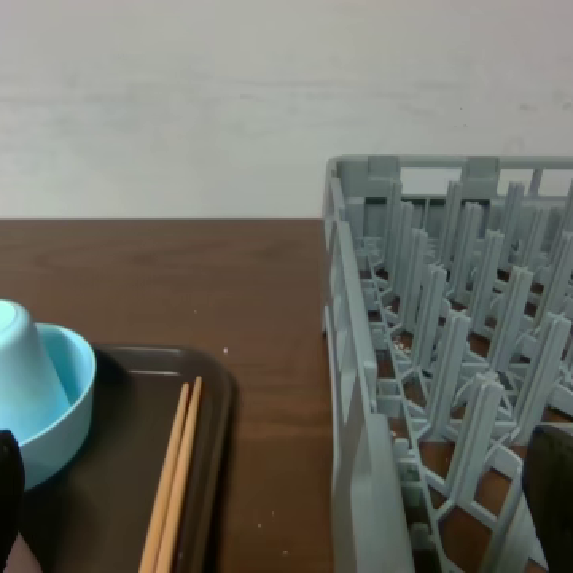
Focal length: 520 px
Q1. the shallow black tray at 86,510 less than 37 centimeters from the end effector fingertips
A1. Yep.

